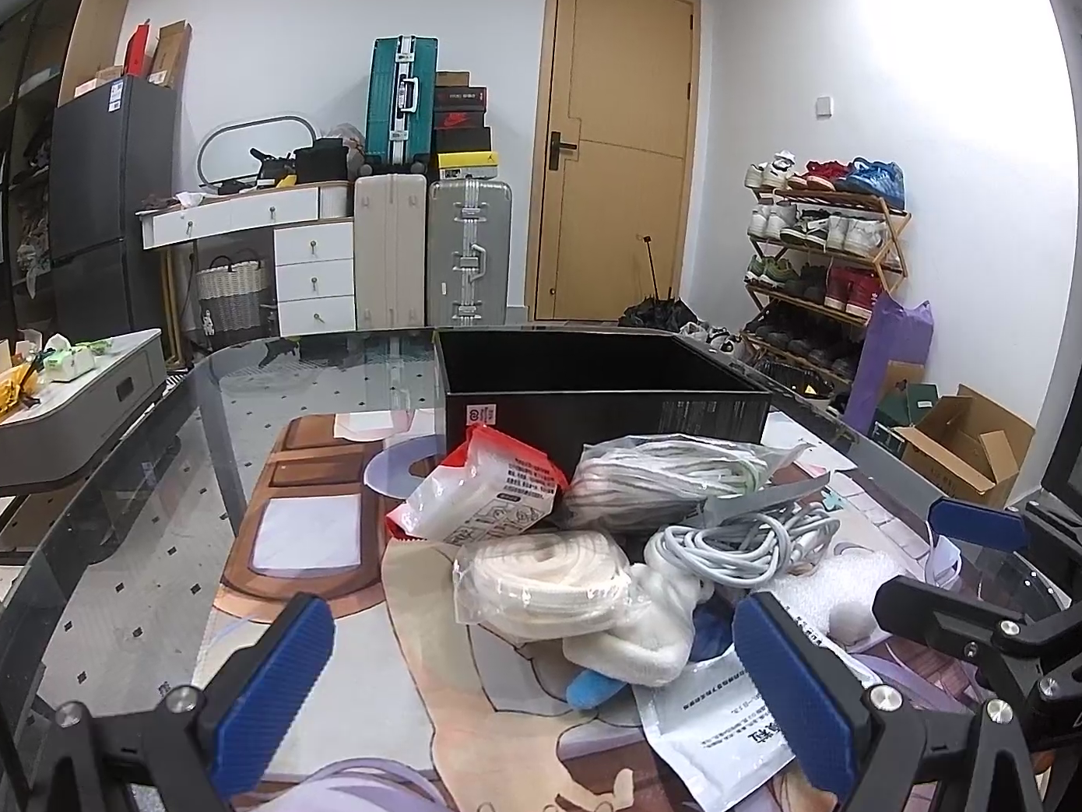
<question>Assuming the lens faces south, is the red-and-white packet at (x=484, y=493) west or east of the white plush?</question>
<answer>east</answer>
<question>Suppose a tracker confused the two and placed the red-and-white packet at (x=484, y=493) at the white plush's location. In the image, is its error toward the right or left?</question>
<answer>right</answer>
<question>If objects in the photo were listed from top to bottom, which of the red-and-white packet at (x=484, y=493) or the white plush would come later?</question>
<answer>the white plush</answer>
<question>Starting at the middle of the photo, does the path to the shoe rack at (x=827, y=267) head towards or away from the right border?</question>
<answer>towards</answer>
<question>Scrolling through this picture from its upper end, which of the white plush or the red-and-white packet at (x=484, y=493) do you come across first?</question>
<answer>the red-and-white packet</answer>
